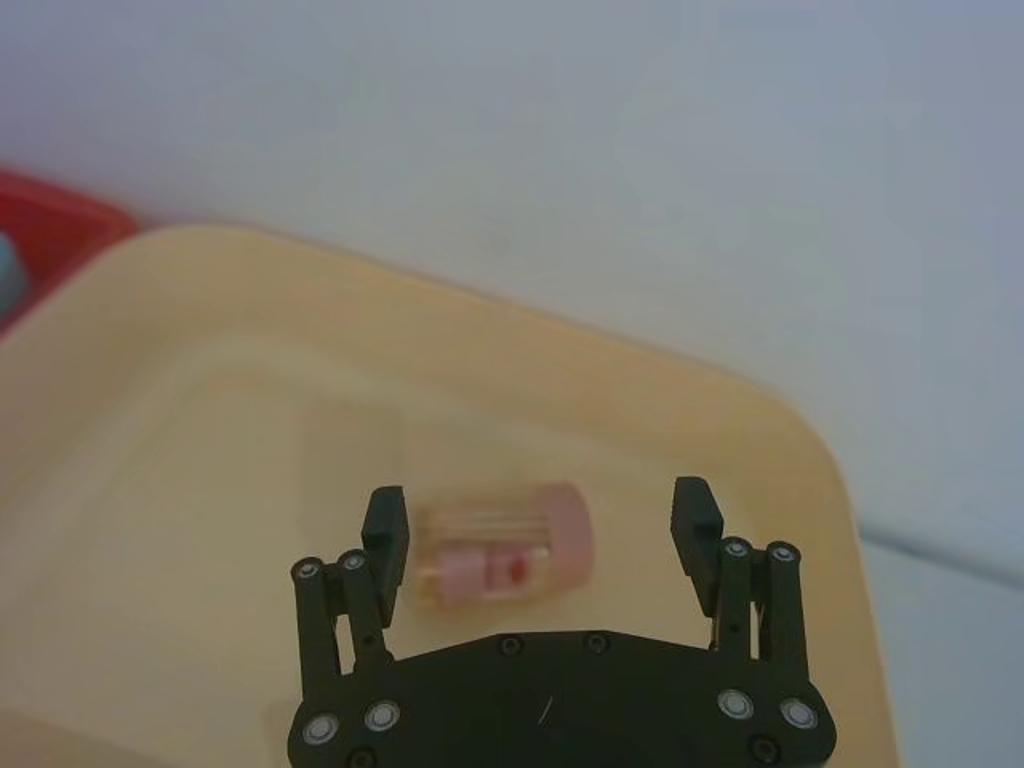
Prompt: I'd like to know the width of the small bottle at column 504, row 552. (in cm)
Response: 4.9

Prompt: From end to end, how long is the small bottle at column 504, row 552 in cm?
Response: 8.5

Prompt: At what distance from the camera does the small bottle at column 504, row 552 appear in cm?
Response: 27.9

